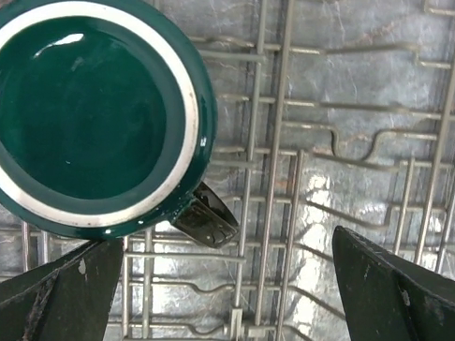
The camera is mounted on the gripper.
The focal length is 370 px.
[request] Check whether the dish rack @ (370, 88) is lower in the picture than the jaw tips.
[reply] No.
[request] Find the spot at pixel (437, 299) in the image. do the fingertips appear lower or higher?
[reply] In the image, the fingertips appear higher than the spot at pixel (437, 299).
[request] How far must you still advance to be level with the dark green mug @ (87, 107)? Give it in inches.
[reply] 0.5 in from the fingertips.
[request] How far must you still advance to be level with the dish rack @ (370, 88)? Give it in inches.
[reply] 4.1 in from the fingertips.
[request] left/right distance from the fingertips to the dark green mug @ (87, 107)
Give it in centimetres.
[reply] 4.4 cm left, roughly.
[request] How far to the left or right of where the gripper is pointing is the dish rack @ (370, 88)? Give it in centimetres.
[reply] Just about 8.4 cm right.
